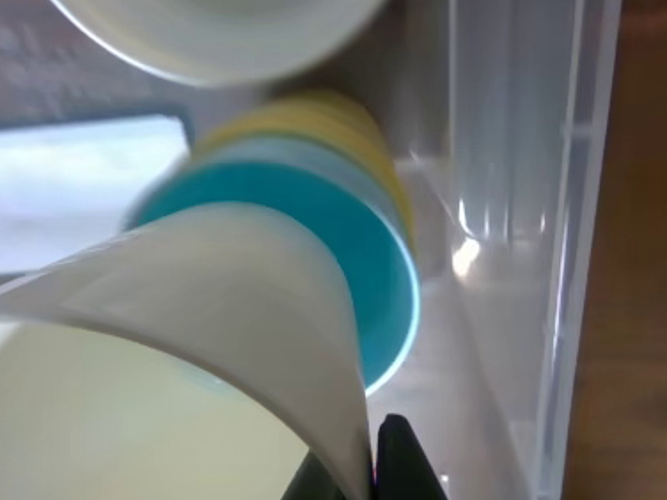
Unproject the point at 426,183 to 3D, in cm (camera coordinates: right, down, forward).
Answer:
(4.3, -3.0, 26.2)

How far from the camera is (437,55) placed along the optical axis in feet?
0.776

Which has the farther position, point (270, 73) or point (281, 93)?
point (281, 93)

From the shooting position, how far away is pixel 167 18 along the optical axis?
198 millimetres

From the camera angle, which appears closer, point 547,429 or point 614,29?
point 547,429

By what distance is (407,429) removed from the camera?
8.4 centimetres

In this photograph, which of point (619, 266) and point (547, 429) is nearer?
point (547, 429)

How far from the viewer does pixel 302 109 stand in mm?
211

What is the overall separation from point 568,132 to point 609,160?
0.024m

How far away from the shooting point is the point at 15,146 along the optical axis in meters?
0.265

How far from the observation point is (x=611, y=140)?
9.74 inches

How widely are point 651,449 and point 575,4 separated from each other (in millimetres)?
257

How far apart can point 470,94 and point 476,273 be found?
0.088 m

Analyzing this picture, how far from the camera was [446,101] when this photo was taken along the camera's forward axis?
0.245m

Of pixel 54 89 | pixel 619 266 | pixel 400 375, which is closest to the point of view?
pixel 54 89

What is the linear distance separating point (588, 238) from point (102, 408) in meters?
0.226

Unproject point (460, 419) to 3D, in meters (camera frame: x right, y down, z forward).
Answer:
(0.073, 0.097, 0.326)

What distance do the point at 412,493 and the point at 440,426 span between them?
28.0cm

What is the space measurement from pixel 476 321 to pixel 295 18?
0.569ft

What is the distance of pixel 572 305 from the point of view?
0.287 m

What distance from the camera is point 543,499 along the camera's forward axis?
171 mm

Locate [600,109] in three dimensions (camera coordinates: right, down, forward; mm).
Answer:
(115, -61, 241)

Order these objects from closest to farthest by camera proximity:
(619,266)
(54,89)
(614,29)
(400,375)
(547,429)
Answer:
1. (547,429)
2. (614,29)
3. (54,89)
4. (619,266)
5. (400,375)
